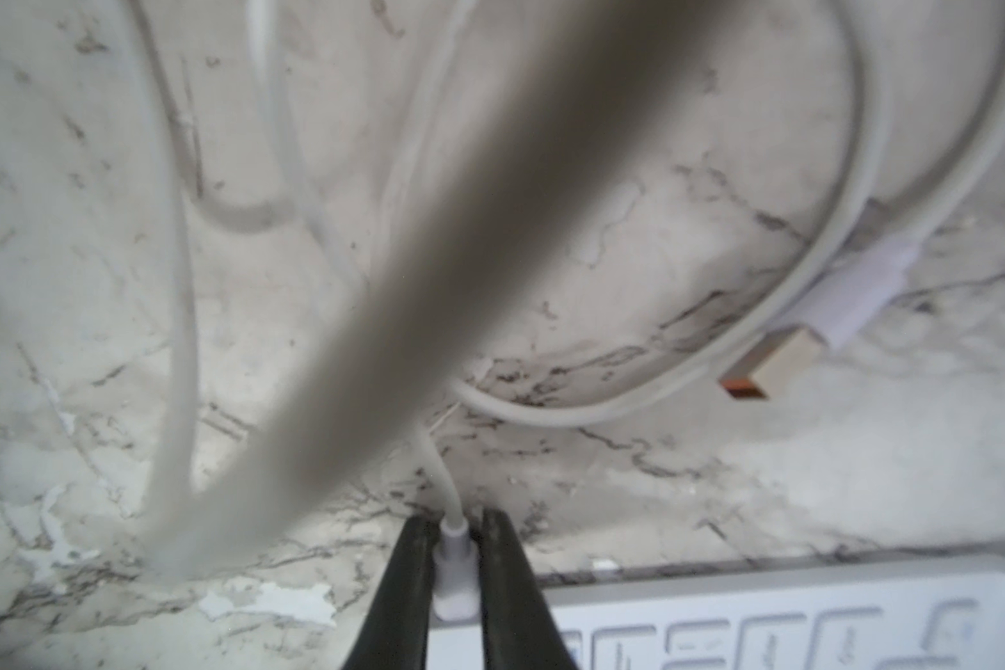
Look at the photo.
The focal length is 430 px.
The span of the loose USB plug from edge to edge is 0.5 inches.
